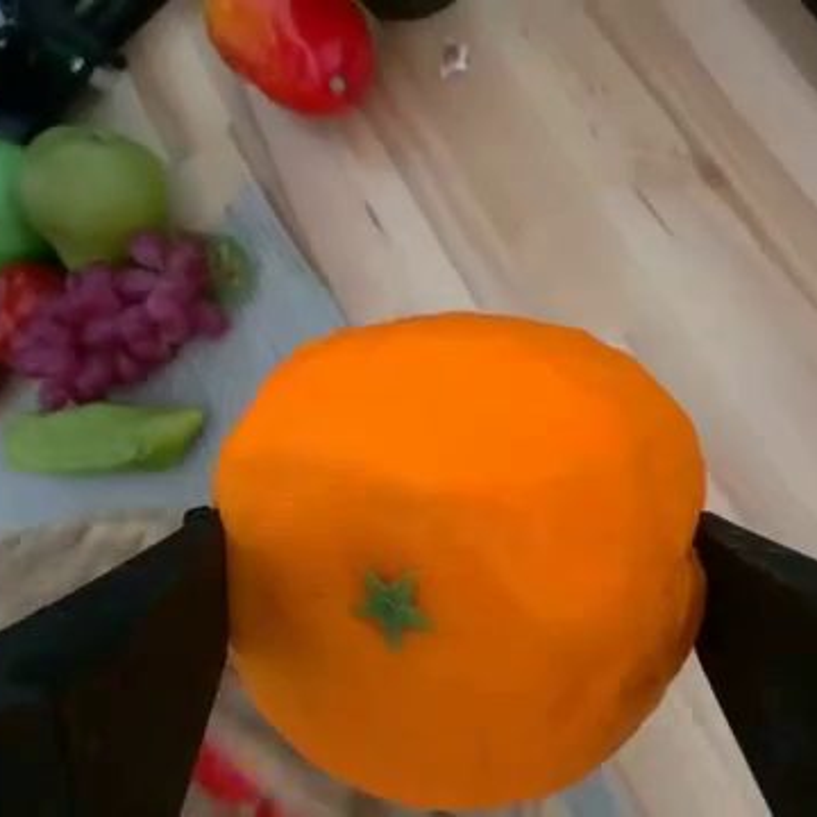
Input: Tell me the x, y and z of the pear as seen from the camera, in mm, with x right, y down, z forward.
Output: (-156, -114, 383)
